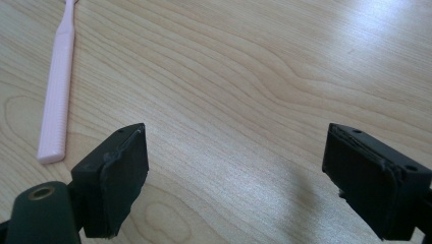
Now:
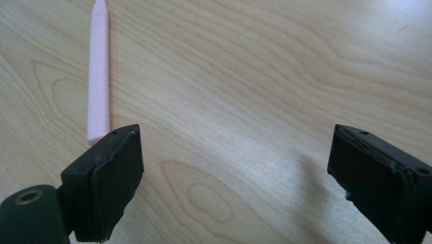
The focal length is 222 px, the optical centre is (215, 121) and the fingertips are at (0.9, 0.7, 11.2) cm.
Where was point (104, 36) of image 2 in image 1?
[67, 54]
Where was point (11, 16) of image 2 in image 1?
out of view
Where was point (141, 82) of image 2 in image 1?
[102, 99]
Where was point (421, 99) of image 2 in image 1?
[370, 113]
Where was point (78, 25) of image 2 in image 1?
[42, 43]
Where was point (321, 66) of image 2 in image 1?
[280, 84]
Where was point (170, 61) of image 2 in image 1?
[134, 79]
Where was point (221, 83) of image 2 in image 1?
[184, 100]
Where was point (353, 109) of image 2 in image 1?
[310, 123]
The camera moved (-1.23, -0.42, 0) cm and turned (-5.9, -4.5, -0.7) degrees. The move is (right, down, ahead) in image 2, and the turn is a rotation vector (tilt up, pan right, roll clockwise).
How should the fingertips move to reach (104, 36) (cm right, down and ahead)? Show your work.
Match in image 1: (67, 54)
Lens distortion: small
Corrected for the turn = (67, 54) rotated by (5.9, 4.5, 0.7) degrees = (87, 30)
Disparity in x = 87 - 104 = -17 px
Pixels from centre = 87 - 215 = -128 px
Depth = (focal length * move right - pixels from centre * move ahead) / disparity = (222 * (-1.23) - (-128) * 0) / (-17) = (-273.06 - 0) / (-17) = -273.06 / (-17) = 16.1 cm
Right of the camera = (x - centre x) * depth / focal length = (104 - 215) * 16.1 / 222 = -8.1 cm
Down from the camera = (y - centre y) * depth / focal length = (36 - 121) * 16.1 / 222 = -6.2 cm
From the fingertips = (right, down, depth) - fingertips = (-8.1, -6.2, 16.1) - (0.9, 0.7, 11.2) = (-9.0, -6.9, 4.9) cm
Is that point where the fingertips would close? no
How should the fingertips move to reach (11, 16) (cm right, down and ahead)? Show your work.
Match in image 1: out of view, so can't triangulate
Depth: about 18.4 cm
Right of the camera = (x - centre x) * depth / focal length = (11 - 215) * 18.4 / 222 = -16.9 cm
Down from the camera = (y - centre y) * depth / focal length = (16 - 121) * 18.4 / 222 = -8.7 cm
From the fingertips = (right, down, depth) - fingertips = (-16.9, -8.7, 18.4) - (0.9, 0.7, 11.2) = (-17.8, -9.4, 7.2) cm
Is that point where the fingertips would close? no
